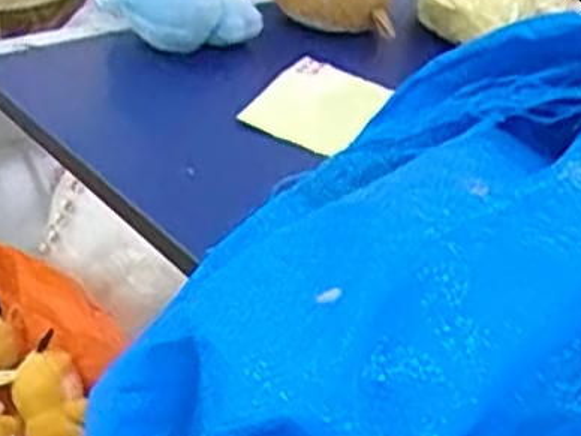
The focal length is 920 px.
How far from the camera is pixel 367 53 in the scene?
849 mm

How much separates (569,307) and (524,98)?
0.541 ft

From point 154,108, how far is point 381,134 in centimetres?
34.7

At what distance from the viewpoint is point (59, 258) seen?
3.400 ft

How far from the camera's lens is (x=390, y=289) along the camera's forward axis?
30.4 centimetres

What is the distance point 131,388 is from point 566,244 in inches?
6.71

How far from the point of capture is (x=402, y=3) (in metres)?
0.826

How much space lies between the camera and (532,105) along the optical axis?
18.16 inches

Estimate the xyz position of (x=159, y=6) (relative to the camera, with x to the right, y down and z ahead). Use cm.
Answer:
(-9.8, -15.3, 69.4)

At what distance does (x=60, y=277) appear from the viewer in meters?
1.052

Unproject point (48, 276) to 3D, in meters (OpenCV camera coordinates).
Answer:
(-0.283, 0.068, 1.056)

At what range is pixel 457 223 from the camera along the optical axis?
0.325 metres

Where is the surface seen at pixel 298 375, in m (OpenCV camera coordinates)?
(0.003, 0.050, 0.291)

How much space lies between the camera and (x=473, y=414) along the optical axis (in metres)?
0.303

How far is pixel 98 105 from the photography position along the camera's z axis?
75.9 cm
